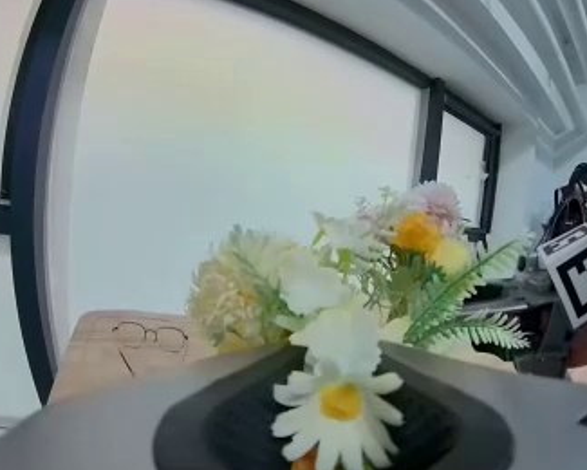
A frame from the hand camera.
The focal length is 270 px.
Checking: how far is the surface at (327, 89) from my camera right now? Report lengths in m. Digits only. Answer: 1.065
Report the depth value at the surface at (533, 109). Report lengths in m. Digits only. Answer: 1.441
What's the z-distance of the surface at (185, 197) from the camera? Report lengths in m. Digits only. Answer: 0.920
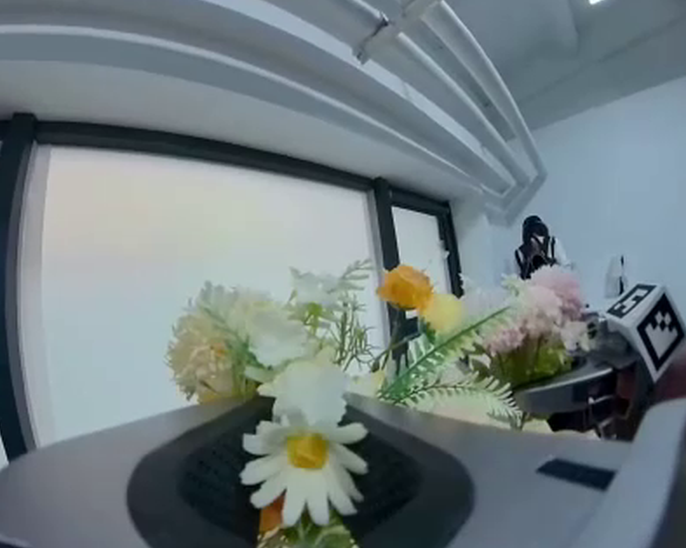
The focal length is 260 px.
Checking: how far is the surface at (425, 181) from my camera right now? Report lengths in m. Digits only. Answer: 1.650
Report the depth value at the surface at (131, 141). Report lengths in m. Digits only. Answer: 0.666
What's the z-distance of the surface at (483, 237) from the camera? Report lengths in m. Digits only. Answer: 1.979
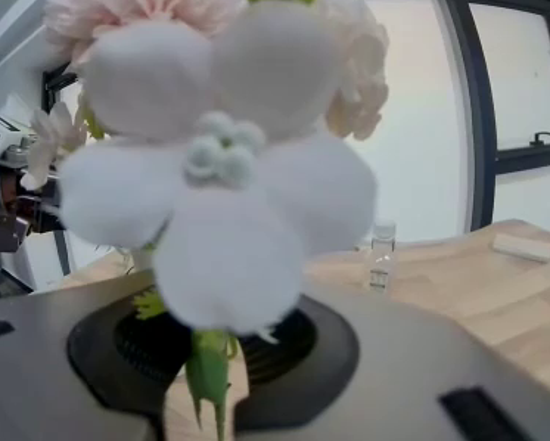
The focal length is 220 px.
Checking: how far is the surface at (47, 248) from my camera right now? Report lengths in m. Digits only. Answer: 1.183
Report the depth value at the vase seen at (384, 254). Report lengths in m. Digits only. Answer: 0.423
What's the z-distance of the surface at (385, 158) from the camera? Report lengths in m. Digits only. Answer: 0.946
